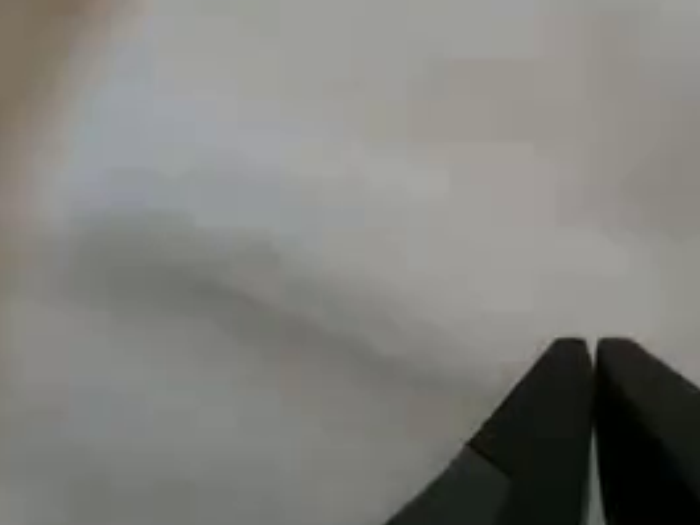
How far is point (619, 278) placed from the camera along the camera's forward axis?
161 millimetres

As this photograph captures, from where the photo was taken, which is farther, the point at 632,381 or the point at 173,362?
the point at 173,362

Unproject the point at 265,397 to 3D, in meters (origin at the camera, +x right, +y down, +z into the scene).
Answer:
(-0.016, 0.028, 0.185)

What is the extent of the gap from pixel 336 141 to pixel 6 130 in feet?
0.42

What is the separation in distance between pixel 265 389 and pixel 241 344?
0.01 meters

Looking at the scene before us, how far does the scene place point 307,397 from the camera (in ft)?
0.59

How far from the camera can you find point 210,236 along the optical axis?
0.724 ft

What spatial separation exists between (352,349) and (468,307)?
26mm

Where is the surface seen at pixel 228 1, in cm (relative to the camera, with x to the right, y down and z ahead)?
(-3.6, -8.1, 27.8)

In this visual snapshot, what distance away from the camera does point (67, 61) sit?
0.30 m

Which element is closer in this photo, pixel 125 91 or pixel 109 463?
pixel 109 463

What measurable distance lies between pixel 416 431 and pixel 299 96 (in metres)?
0.11

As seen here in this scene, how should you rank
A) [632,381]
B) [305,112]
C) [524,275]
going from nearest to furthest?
[632,381] → [524,275] → [305,112]

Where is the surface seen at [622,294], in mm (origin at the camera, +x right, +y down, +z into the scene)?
(52, 6, 159)

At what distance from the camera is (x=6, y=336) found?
0.779 ft

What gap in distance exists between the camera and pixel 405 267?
18.5 centimetres

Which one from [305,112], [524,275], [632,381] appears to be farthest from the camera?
[305,112]

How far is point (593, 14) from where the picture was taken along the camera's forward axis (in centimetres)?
20.1

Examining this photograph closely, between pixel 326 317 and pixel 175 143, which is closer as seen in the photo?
pixel 326 317

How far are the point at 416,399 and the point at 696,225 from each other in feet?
0.21

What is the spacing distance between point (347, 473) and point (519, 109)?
0.09m

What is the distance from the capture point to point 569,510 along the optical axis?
0.206ft

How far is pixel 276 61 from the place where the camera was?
9.82 inches
